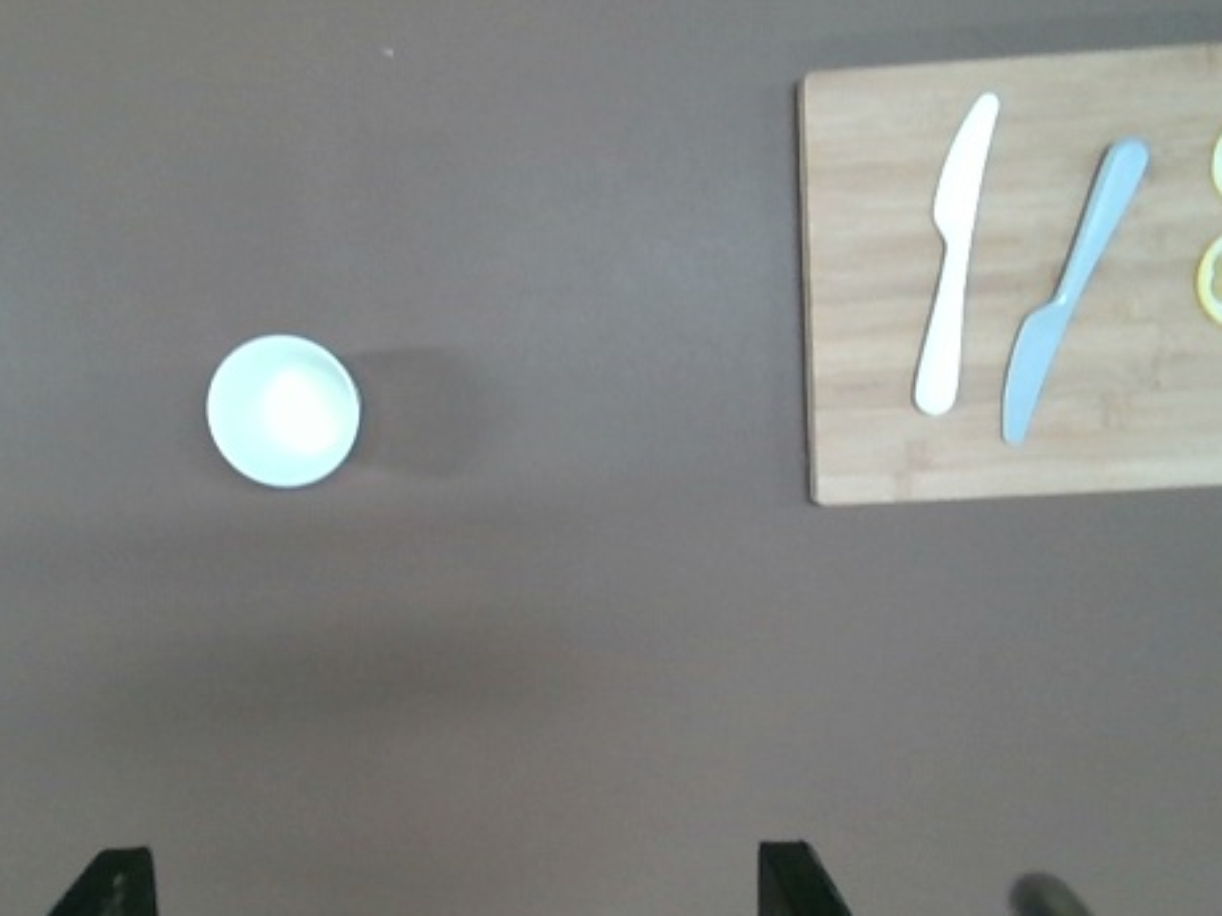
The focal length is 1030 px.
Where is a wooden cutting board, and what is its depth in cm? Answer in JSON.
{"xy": [1159, 397], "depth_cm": 56.5}
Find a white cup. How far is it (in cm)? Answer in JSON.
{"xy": [281, 397], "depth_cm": 54.9}
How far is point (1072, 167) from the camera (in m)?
0.55
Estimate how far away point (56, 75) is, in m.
0.58
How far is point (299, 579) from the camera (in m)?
0.61
